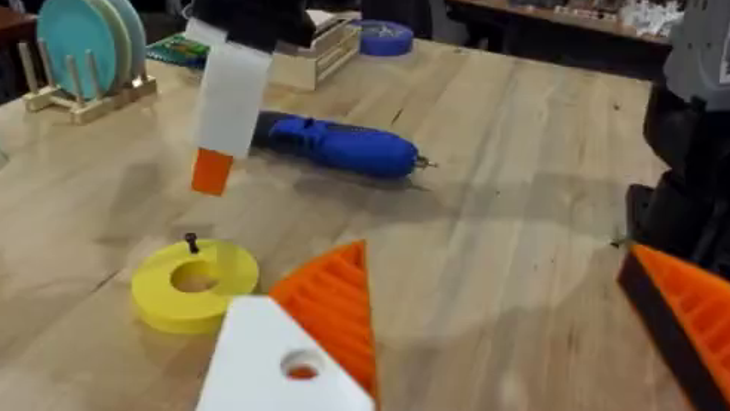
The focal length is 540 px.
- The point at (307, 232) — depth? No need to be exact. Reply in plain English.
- The depth is 19 inches.
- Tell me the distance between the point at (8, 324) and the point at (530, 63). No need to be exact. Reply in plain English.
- Estimated: 33 inches.
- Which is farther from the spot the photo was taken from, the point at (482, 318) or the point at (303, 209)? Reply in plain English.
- My answer is the point at (303, 209).
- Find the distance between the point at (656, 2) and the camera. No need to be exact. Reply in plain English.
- Maybe 84 inches.
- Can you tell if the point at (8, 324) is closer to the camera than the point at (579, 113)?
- yes
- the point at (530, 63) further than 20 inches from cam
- yes
